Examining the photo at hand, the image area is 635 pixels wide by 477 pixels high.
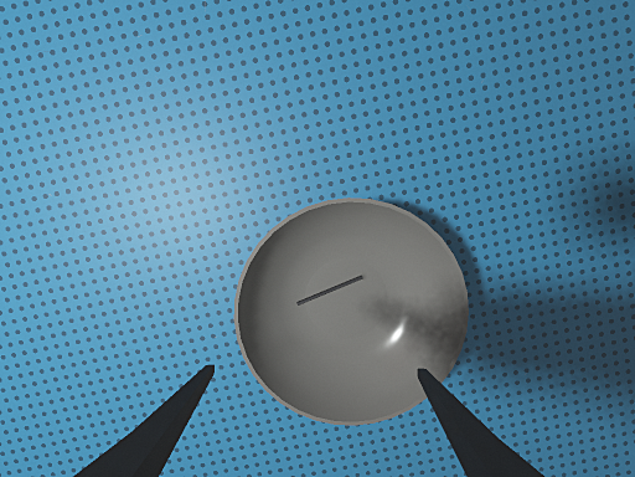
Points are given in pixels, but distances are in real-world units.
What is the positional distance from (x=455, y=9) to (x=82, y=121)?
1.058ft

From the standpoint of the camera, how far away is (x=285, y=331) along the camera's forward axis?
0.283 meters

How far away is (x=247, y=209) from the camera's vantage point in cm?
28.3

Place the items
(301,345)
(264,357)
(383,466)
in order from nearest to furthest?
(264,357)
(301,345)
(383,466)

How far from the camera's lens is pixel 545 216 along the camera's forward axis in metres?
0.284

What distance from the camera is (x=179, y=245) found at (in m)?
0.287

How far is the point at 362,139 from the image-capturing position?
0.908ft

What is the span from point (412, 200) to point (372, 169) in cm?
4.4

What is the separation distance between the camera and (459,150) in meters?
0.278

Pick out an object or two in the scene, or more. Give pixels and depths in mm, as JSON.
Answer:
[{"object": "bowl", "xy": [354, 324], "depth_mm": 291}]

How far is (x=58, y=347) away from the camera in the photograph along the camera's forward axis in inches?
11.69

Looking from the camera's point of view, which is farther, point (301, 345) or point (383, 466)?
point (383, 466)

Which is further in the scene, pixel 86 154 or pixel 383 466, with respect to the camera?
pixel 383 466

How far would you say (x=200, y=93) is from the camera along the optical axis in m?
0.273

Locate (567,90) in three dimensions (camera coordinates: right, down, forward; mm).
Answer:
(208, -124, 272)

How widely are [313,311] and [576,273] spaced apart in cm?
23.5

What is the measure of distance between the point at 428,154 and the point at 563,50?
13.7cm

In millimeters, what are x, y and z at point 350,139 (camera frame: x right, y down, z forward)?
(28, -84, 277)
